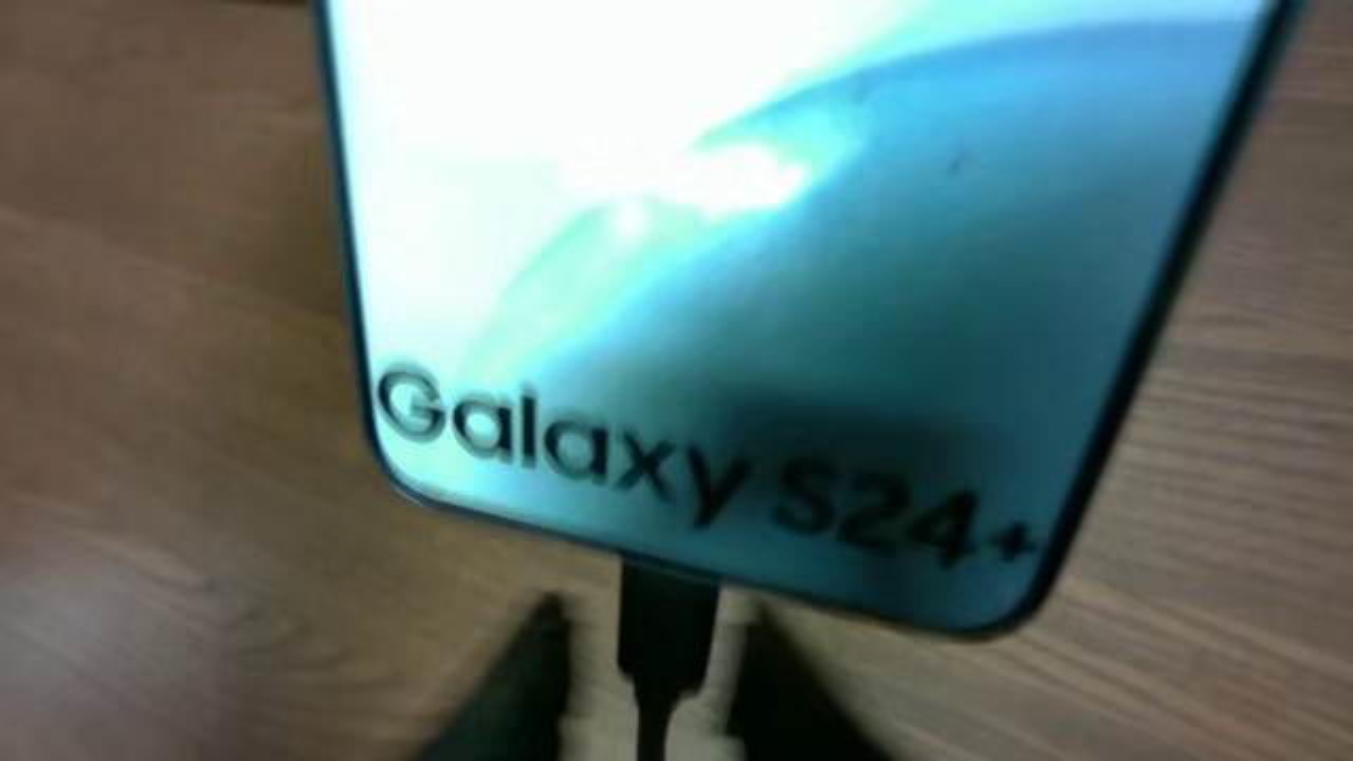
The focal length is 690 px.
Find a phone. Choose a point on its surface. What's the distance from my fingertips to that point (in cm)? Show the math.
Where the fingertips would meet: pixel (668, 630), depth ≈ 9.5 cm
Phone: pixel (772, 242), depth ≈ 5.6 cm
Ahead = object depth - fingertip depth = 5.6 - 9.5 = -3.9 cm
Right of the fingertips ≈ 0.9 cm
Down from the fingertips ≈ -4.6 cm
Total distance = sqrt(ahead^2 + right^2 + down^2) = sqrt((-3.9)^2 + 0.9^2 + (-4.6)^2) = 6.1 cm
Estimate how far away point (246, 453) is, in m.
0.398
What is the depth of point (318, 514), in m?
0.379
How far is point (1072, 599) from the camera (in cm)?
28.0
